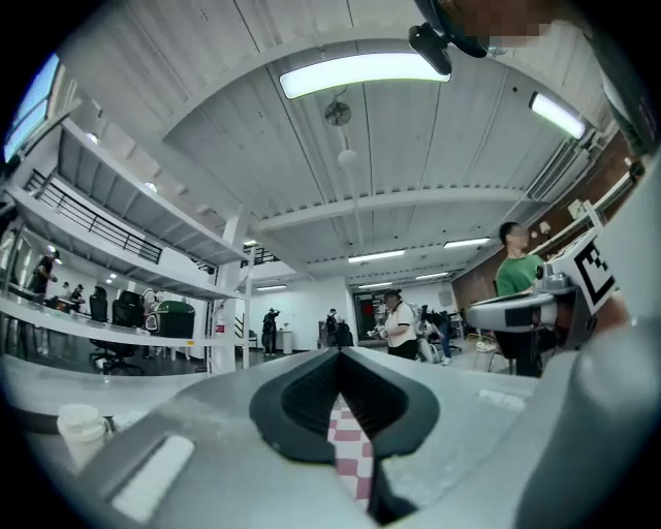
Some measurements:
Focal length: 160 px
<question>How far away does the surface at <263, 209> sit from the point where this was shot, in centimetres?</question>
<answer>225.4 centimetres.</answer>
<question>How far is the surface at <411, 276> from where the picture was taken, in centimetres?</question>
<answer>494.2 centimetres.</answer>
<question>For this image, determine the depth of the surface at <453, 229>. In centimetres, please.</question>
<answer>297.4 centimetres.</answer>
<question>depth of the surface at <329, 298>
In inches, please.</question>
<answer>188.4 inches.</answer>
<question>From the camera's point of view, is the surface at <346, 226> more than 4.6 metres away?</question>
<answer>Nope.</answer>
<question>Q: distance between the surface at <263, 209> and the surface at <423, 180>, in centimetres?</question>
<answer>243.4 centimetres.</answer>
